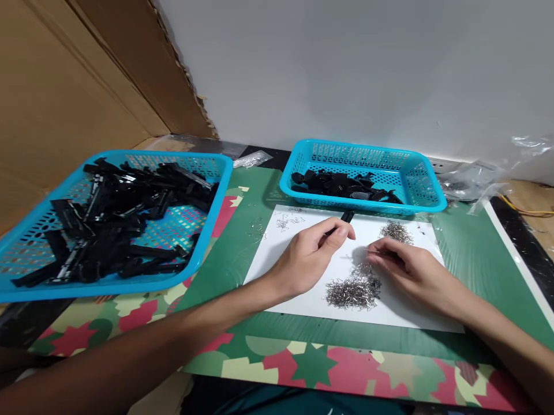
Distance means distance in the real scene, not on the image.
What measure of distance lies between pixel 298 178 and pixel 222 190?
12.2cm

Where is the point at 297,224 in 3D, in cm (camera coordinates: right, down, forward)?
(3.7, 4.0, 32.0)

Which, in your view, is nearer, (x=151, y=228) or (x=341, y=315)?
(x=341, y=315)

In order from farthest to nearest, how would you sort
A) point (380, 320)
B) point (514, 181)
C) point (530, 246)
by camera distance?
point (514, 181)
point (530, 246)
point (380, 320)

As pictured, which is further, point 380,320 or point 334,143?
point 334,143

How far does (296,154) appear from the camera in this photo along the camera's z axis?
36.2cm

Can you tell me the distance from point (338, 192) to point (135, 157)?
35.1cm

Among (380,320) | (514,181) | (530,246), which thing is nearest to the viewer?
(380,320)

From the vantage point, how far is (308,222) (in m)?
0.32

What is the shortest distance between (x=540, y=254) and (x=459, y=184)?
0.706 ft

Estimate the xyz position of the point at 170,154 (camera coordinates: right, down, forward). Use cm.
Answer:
(-17.8, -12.3, 37.2)

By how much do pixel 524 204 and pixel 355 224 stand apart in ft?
1.30

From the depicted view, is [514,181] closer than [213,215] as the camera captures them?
No

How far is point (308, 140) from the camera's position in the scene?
36.4 cm

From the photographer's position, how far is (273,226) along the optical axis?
0.32 m

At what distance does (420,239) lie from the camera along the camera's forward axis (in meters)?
0.28

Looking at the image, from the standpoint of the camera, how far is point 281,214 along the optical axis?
1.104ft

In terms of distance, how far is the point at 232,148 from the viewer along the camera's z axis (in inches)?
18.93

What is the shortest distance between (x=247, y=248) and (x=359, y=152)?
34.1cm

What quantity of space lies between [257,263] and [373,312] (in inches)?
7.07

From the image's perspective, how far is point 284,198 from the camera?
364mm

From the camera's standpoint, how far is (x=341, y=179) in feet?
0.95

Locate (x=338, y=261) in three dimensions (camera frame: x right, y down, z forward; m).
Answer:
(0.096, 0.111, 0.273)
